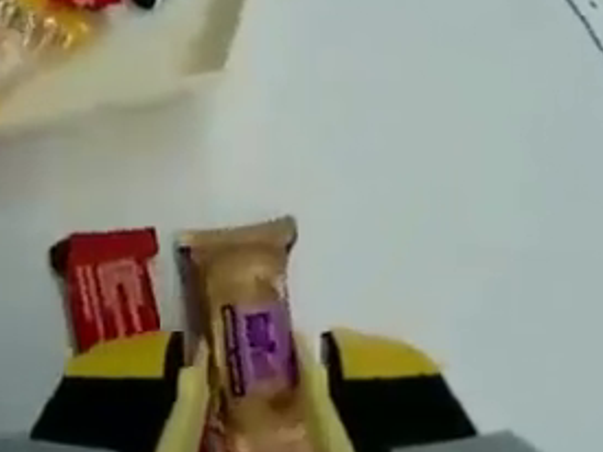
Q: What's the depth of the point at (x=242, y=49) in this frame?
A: 7.5 in.
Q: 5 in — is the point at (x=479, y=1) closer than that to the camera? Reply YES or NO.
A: NO.
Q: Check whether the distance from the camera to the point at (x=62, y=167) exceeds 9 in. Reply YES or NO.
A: NO.
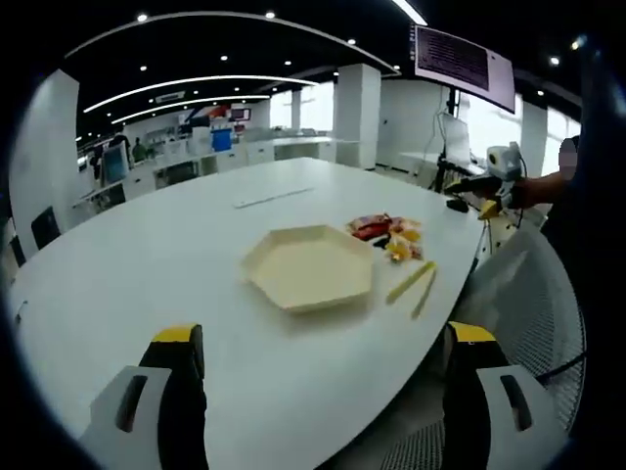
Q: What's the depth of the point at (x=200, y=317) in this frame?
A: 9.5 in.
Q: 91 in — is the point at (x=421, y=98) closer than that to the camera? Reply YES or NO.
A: NO.
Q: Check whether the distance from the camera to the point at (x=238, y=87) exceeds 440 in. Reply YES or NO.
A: NO.
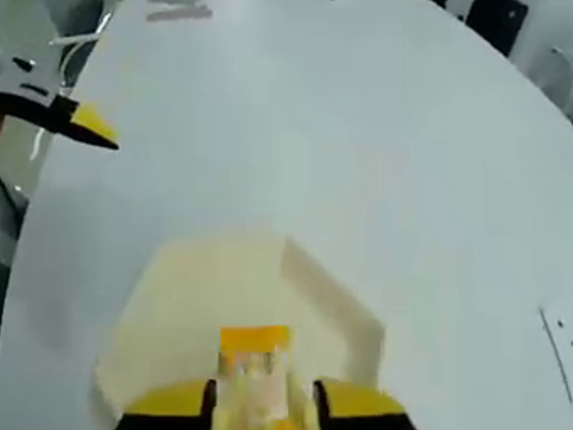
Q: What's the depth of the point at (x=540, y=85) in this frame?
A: 83.5 in.
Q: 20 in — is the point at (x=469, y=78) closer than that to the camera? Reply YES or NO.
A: NO.
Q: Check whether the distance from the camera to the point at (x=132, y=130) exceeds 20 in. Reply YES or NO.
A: NO.
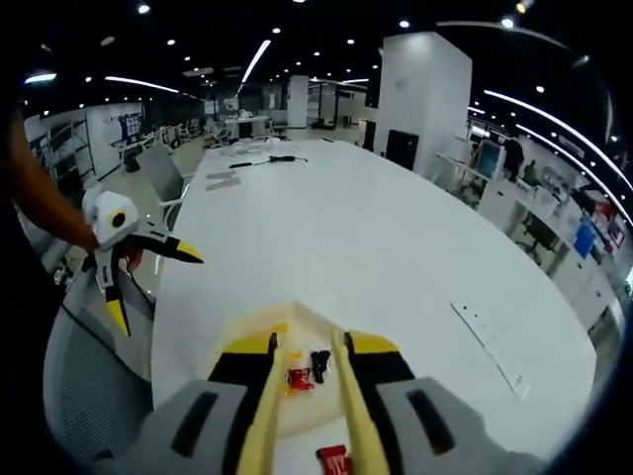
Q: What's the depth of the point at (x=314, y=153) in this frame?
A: 48.6 in.
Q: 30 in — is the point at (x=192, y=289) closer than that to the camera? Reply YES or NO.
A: YES.
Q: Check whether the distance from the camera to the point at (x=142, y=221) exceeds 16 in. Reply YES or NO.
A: NO.
